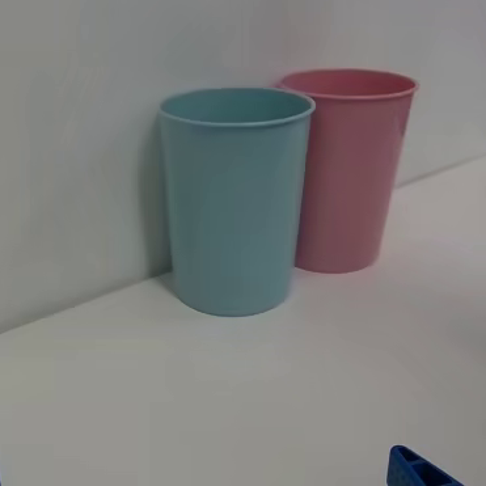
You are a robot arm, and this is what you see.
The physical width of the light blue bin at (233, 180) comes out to 148 mm.
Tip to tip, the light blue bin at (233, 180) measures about 268 mm.
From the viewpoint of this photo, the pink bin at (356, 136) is 583 mm away.
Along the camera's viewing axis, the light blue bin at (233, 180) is 517 mm out.
